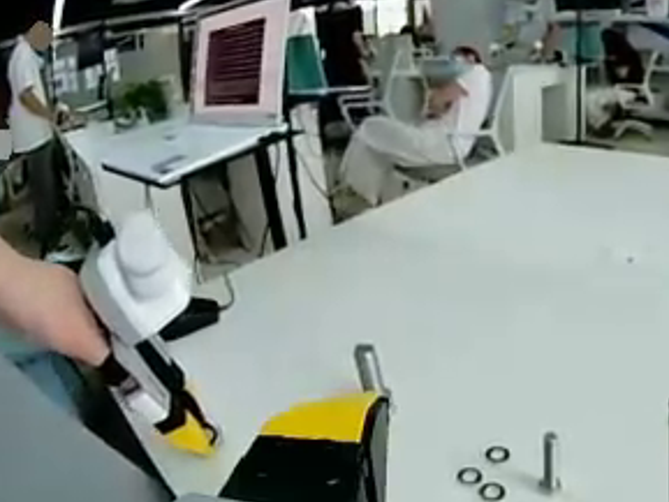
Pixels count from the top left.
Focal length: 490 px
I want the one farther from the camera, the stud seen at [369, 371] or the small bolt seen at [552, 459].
the stud
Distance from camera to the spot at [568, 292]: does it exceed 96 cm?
no
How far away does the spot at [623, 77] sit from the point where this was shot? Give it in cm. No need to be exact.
401 cm
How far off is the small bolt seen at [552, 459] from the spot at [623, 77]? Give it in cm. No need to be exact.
496 cm
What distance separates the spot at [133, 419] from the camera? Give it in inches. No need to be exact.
17 in
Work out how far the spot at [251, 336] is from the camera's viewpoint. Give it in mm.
564 mm
